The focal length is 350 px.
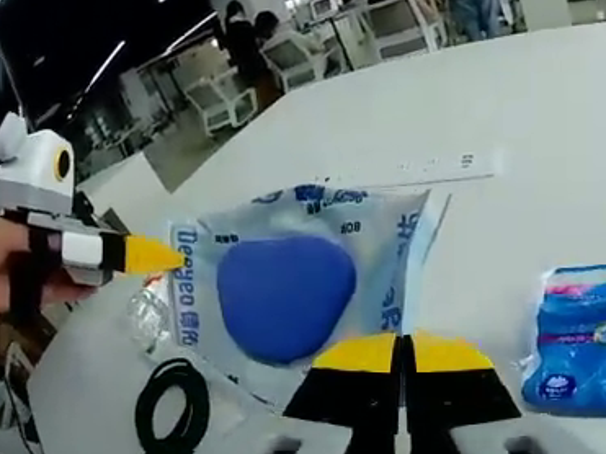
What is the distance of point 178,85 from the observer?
513.6cm

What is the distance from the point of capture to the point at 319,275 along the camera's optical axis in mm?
175

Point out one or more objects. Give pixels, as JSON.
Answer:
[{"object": "black cable coil", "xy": [170, 409]}]

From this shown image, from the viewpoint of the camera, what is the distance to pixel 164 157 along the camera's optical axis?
4773 millimetres

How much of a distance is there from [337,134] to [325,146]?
0.126 ft

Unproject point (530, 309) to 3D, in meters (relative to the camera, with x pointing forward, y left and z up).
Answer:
(0.191, -0.147, -0.062)

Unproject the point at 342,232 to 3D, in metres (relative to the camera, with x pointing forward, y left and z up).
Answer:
(0.177, -0.020, -0.003)

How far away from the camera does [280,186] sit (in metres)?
0.540

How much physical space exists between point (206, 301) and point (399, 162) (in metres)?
0.295

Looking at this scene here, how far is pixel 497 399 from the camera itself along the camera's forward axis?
65 mm

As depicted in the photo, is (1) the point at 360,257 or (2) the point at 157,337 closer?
(1) the point at 360,257

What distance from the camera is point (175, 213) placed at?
2.299 ft

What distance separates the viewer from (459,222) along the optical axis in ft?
0.946

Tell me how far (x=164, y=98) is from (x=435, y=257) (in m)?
5.789

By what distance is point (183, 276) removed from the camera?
0.250 metres

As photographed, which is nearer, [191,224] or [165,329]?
[191,224]

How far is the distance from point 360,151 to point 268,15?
256.2 cm

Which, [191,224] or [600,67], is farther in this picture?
[600,67]
